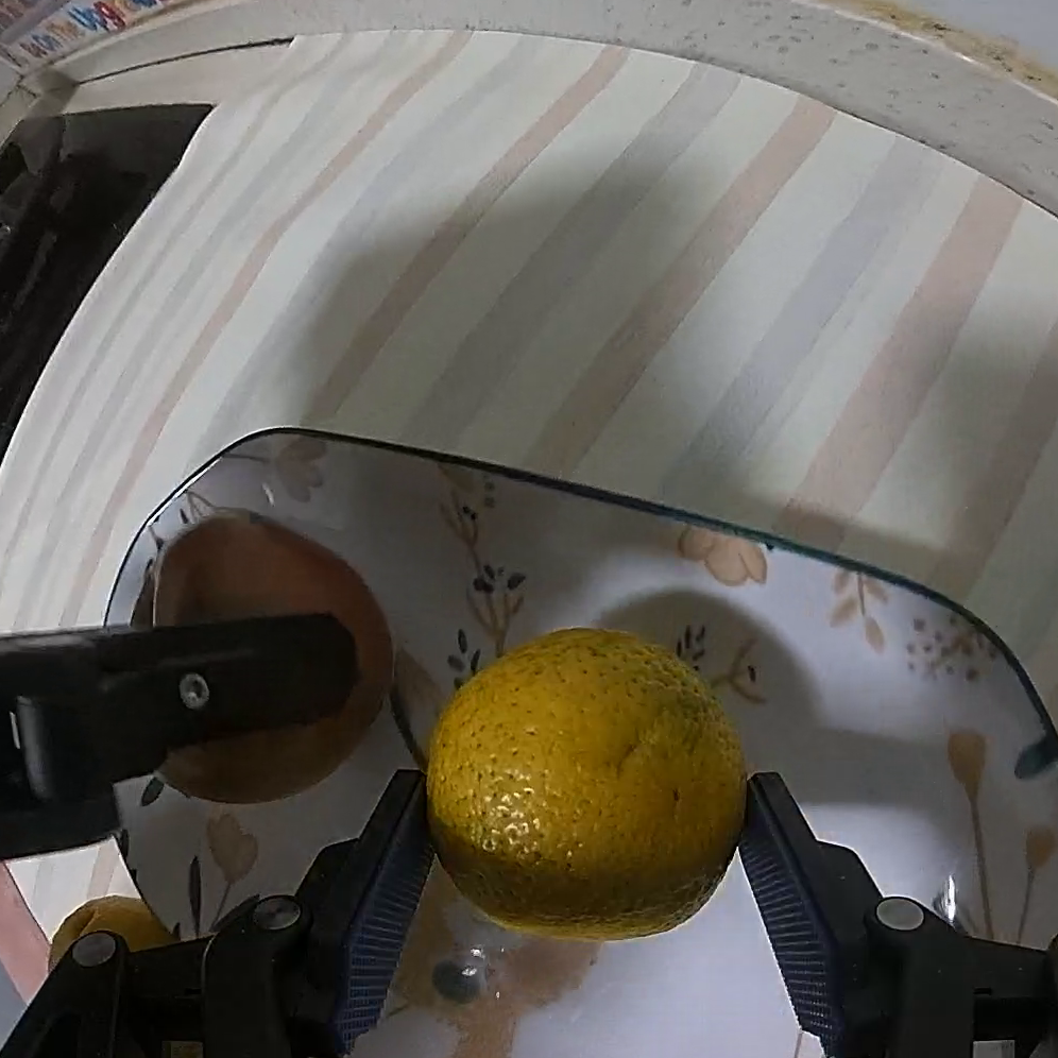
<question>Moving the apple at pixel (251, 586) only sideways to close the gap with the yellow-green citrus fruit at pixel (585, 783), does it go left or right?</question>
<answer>Right.</answer>
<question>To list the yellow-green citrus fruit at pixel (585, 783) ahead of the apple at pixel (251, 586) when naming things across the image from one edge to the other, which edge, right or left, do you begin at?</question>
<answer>Right.</answer>
